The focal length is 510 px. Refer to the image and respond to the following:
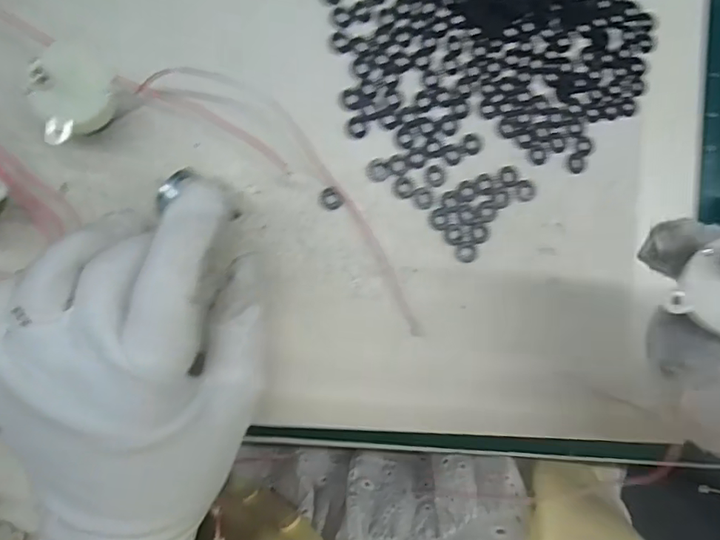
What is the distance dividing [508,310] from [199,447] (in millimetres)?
155

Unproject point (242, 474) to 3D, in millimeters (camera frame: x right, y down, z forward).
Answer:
(-81, 142, 353)

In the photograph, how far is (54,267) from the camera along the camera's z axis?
0.182 metres

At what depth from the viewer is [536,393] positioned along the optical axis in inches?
9.91

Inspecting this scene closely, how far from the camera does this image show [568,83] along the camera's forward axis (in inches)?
10.26

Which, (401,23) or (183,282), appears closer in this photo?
(183,282)

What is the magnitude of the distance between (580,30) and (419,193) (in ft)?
0.403

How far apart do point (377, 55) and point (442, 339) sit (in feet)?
0.461

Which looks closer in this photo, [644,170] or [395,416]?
[395,416]

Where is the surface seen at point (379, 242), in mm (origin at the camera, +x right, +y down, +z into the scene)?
(10, -13, 244)

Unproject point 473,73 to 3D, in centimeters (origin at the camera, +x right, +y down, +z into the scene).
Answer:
(5.6, -9.8, 25.4)

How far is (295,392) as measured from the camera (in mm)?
229

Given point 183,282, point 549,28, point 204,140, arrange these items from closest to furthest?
point 183,282
point 204,140
point 549,28

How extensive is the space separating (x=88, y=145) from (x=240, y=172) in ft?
0.211

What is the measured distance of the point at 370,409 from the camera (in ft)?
0.775

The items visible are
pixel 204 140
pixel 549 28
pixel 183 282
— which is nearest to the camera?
pixel 183 282

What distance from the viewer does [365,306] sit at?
0.241 meters

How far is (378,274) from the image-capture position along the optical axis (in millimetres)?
242

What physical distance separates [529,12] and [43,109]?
0.228 metres

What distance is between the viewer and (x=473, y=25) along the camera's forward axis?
0.254m

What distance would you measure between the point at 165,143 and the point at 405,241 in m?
0.119

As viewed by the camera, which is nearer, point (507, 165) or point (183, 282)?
point (183, 282)

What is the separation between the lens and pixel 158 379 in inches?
6.71
